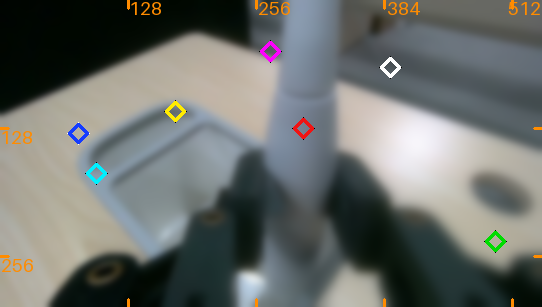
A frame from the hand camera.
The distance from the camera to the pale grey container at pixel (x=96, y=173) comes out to 14 centimeters.
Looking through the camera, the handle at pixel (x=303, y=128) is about 8 centimeters away.
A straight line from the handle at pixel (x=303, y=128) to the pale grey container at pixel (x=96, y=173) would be 12 centimeters long.
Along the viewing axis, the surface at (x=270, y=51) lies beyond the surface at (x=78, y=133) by 132 centimeters.
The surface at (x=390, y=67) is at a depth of 160 centimeters.
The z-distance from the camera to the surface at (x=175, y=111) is 18 centimeters.
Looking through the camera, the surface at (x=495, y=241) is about 23 centimeters away.
